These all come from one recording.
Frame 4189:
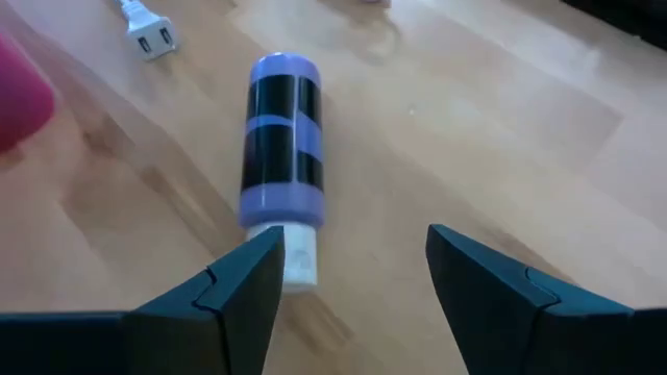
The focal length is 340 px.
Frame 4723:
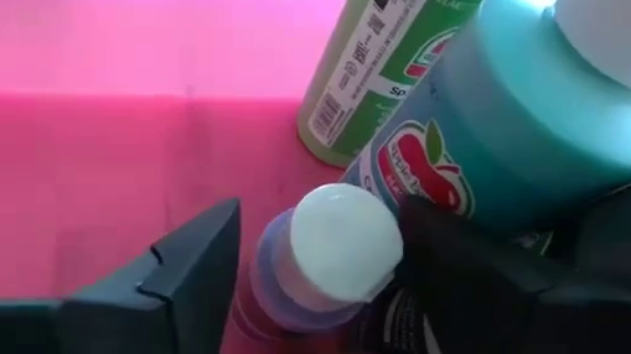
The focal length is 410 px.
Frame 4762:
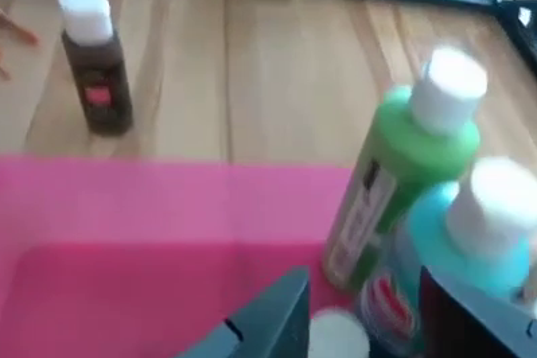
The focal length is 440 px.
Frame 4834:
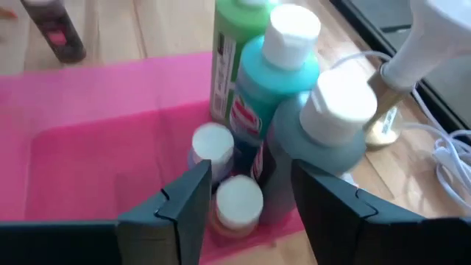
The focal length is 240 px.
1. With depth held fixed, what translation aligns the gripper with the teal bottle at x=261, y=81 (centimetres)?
Go 0.5cm to the right and 3.4cm up.
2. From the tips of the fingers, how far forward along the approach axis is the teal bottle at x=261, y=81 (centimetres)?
4.3cm forward.
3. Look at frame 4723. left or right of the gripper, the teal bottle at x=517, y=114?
My answer: right.
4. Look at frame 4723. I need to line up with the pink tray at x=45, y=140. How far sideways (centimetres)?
Estimate: 12.6cm to the left.
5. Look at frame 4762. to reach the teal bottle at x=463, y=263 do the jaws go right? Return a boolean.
True
